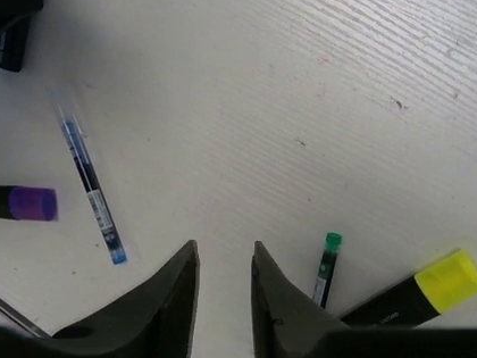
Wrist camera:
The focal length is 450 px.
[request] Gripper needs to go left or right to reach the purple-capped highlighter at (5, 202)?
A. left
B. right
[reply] A
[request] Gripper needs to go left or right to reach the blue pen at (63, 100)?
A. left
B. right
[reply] A
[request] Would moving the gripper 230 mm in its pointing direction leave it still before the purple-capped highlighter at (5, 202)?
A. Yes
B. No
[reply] B
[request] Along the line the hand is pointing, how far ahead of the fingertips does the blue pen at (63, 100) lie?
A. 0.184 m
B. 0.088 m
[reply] A
